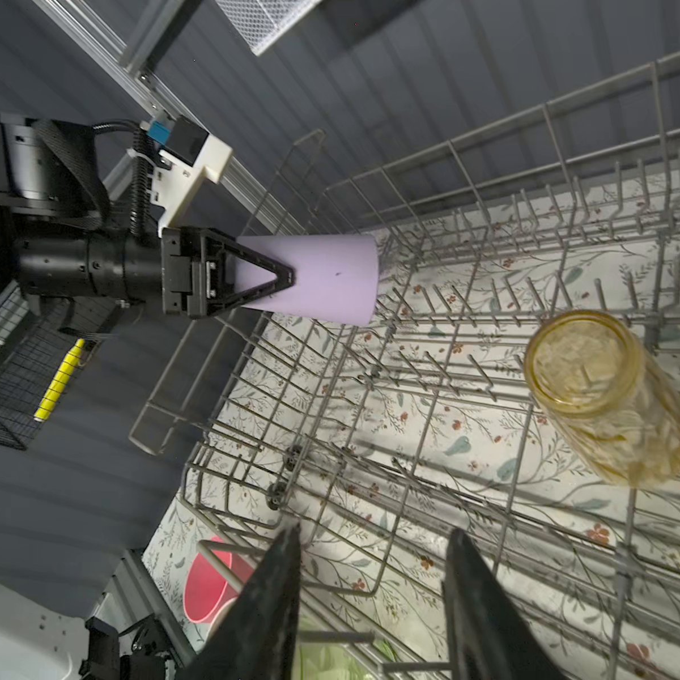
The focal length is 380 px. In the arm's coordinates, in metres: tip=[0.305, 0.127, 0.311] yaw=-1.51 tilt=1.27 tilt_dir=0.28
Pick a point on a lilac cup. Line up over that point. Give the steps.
Lilac cup: at (324, 276)
Where the gripper would land: (607, 651)
Gap right in the image ≈ -0.109 m
Gap up in the image ≈ 0.244 m
Image right, in the arm's axes = (cos(yaw), sin(yaw)) = (cos(-1.51), sin(-1.51)) = (0.061, -0.998)
Image up, in the arm's axes = (-sin(yaw), cos(yaw)) = (0.998, 0.061)
Move = gap right * image right + gap up * image up = -0.109 * (0.061, -0.998) + 0.244 * (0.998, 0.061) = (0.237, 0.124) m
New position = tip + move = (0.305, 0.127) + (0.237, 0.124) = (0.542, 0.251) m
Distance to move = sqrt(0.237^2 + 0.124^2) = 0.267 m
Lined up before the move (within 0.02 m)? 0.267 >= 0.02, so no
